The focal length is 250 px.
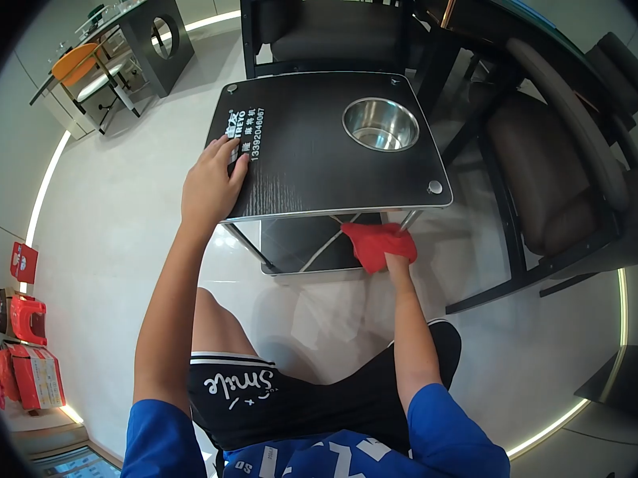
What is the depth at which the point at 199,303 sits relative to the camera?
45.2 centimetres

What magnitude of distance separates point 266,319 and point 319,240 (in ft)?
1.027

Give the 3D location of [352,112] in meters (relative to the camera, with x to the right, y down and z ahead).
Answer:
(0.053, -0.214, 0.370)

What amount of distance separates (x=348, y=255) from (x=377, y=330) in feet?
0.914

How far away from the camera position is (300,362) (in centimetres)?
72.8

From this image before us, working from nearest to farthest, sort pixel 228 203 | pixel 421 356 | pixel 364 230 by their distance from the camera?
pixel 228 203 → pixel 421 356 → pixel 364 230

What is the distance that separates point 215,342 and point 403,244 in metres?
0.460

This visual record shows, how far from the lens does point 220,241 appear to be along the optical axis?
0.872 meters

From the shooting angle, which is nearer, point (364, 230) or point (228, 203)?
point (228, 203)

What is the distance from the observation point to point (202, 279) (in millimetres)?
820

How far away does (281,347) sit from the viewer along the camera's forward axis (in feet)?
2.429

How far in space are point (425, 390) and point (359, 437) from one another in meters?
0.143

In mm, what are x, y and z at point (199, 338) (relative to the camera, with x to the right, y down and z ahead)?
(-234, 190, 404)

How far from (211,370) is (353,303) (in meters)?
0.513

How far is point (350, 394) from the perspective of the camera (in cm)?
43.0

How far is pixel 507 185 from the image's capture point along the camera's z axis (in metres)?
0.441

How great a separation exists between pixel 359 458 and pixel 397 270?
400 mm

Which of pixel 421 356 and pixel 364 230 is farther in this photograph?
pixel 364 230

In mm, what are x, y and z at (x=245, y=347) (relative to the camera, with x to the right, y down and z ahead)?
(-166, 239, 490)

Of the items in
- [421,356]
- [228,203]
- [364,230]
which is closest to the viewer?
[228,203]

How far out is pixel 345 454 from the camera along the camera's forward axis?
269 millimetres

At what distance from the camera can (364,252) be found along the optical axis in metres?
0.654
